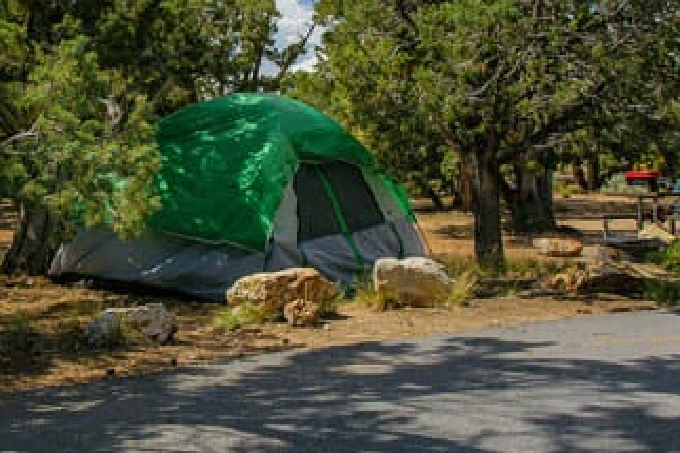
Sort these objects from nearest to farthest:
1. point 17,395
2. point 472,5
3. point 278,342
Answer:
point 17,395 → point 278,342 → point 472,5

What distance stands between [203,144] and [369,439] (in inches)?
301

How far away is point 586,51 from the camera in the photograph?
12643 millimetres

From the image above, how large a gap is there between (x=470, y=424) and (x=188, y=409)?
178 centimetres

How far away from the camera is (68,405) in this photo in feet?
21.6

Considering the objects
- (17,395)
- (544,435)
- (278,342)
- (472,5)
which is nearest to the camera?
(544,435)

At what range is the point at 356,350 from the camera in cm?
870

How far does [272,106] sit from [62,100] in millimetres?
3874

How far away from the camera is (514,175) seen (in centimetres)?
2427

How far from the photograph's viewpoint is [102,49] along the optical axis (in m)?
13.1

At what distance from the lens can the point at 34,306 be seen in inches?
445

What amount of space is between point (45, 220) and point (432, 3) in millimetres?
6212

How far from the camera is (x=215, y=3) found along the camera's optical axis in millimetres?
20283

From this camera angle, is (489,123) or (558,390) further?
(489,123)

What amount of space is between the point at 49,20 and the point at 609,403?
9.39 metres

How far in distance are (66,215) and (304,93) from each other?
19.8 feet

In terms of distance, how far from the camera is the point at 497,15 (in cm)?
1170

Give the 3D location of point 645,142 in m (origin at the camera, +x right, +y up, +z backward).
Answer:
(4.10, 1.18, -14.40)

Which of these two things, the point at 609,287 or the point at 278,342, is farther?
the point at 609,287

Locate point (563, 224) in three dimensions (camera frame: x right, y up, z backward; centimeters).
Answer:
(570, 9, -2719)

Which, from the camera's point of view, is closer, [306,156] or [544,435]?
[544,435]

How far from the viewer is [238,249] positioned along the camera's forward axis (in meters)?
11.9

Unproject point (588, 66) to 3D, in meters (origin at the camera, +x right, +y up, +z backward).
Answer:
(2.96, 1.97, -12.61)
